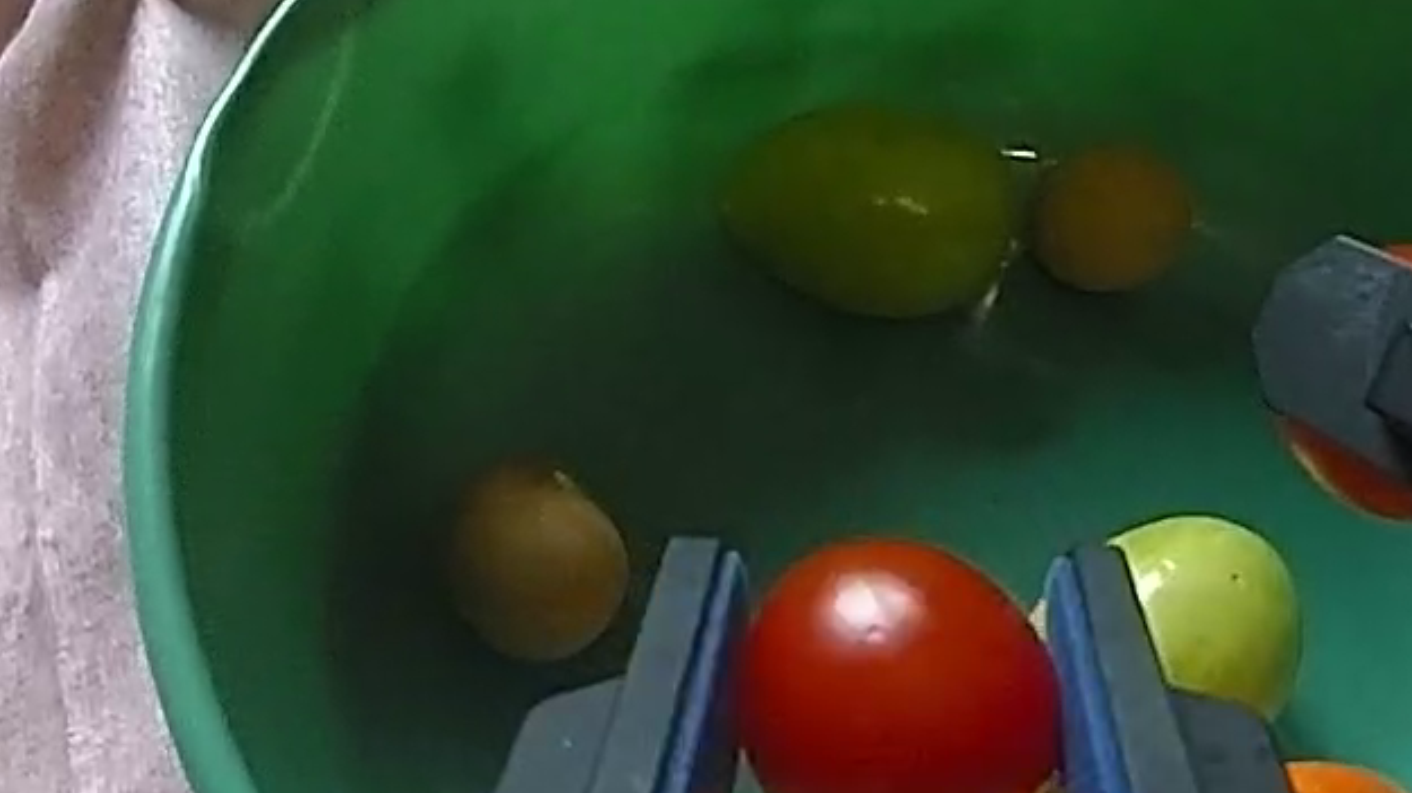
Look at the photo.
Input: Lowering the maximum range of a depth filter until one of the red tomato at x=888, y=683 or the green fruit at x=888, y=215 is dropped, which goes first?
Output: the green fruit
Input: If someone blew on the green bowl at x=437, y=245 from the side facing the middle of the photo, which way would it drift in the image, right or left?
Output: left
